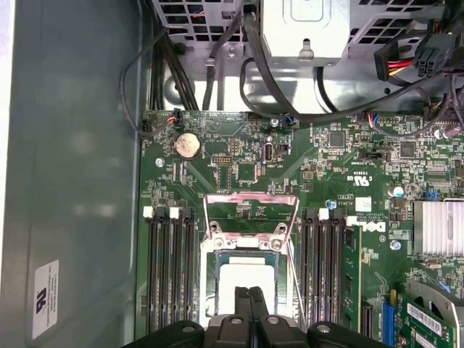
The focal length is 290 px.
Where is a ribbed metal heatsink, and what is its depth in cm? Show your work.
Position in the image: (438, 229)
Edges: (438, 201), (438, 256)
Apparent span = 256 - 201 = 55 px
Actual span ≈ 4.3 cm
Distance from the camera = focal length * actual span / apparent span = 290 * 4.3 / 55 = 22.7 cm
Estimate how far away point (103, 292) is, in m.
0.183
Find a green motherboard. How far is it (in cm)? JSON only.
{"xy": [239, 175], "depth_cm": 23.7}
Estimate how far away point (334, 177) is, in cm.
23.5
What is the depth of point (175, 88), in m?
0.257
